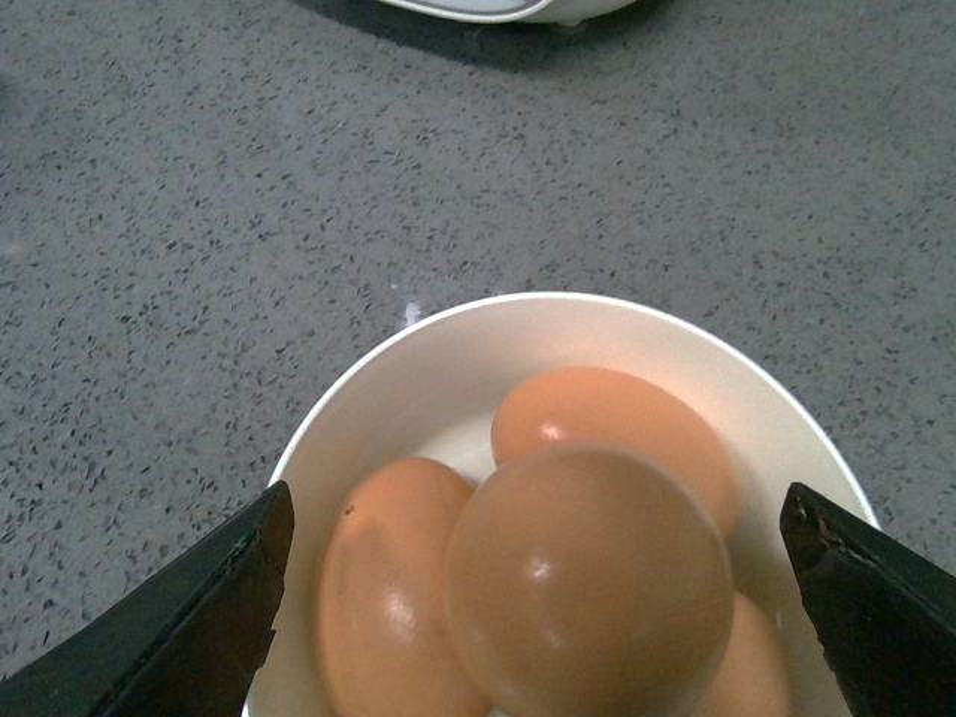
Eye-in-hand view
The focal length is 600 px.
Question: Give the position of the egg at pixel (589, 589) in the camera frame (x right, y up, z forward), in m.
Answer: [0.014, -0.029, 0.076]

